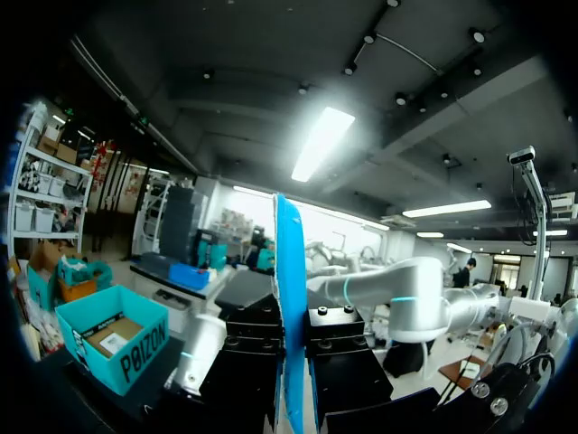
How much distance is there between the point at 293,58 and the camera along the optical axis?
1.478 meters

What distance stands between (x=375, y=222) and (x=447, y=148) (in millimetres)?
3143

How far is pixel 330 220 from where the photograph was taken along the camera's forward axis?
16.617ft

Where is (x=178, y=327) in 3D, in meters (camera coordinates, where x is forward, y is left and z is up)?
(1.264, 1.026, -0.927)

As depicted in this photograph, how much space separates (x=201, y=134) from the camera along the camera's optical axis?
141.93 inches

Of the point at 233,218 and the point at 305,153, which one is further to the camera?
the point at 233,218

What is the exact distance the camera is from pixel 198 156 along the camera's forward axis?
12.360ft

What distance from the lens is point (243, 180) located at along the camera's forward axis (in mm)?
4751

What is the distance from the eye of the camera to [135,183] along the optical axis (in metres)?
3.049

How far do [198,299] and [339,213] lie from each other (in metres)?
4.282

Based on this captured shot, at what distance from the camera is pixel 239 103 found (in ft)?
7.135

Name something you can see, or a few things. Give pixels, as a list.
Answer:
- teal shoebox (113, 347)
- insole (291, 306)

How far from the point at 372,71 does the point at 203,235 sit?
8.044ft

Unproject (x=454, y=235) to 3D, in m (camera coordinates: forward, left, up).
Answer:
(4.280, -4.851, -0.396)

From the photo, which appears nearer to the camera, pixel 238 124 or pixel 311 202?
pixel 238 124

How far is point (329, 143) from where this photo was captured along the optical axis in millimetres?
2074

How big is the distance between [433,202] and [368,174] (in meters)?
1.534

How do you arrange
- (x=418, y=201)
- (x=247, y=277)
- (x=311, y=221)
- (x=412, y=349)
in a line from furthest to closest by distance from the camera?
(x=311, y=221) → (x=418, y=201) → (x=247, y=277) → (x=412, y=349)
